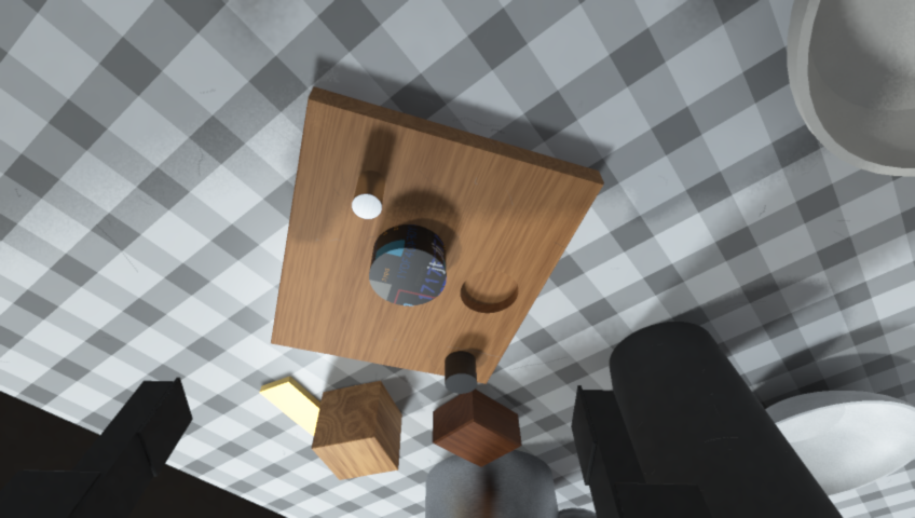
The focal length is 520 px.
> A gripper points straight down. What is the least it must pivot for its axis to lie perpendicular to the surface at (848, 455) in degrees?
39
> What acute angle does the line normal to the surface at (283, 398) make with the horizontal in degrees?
90
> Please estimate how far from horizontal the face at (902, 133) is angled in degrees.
53
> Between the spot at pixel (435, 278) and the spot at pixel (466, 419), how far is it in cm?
10
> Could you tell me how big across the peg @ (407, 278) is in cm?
3
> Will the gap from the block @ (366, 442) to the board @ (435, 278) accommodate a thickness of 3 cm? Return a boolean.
false
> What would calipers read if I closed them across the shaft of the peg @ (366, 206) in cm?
1
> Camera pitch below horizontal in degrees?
50
